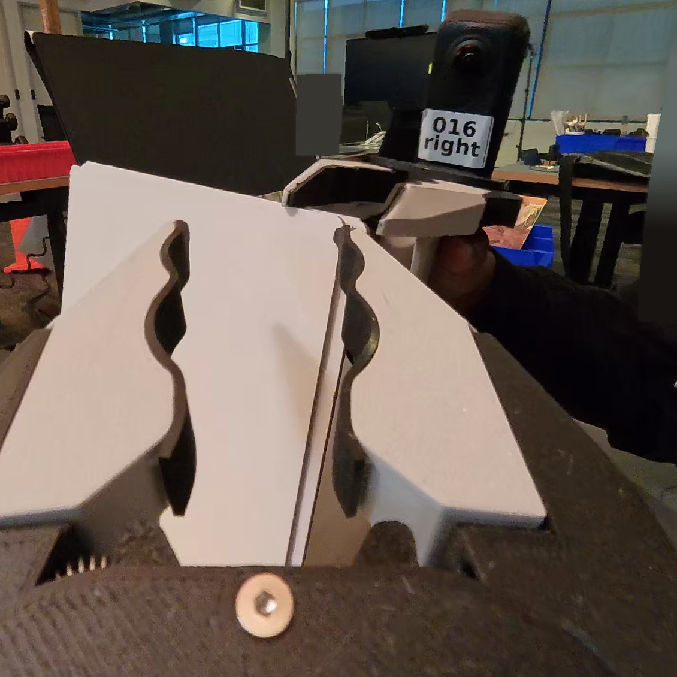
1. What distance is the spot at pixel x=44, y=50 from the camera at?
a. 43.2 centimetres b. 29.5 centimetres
a
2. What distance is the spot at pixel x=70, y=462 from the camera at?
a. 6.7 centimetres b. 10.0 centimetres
a
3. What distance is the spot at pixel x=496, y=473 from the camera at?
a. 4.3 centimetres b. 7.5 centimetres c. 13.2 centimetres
b
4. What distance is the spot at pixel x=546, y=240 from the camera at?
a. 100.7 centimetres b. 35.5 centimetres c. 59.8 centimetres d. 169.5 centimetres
a
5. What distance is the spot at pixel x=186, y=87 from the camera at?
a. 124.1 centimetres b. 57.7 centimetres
b
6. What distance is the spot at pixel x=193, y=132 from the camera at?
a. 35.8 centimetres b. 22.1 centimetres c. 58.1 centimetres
c
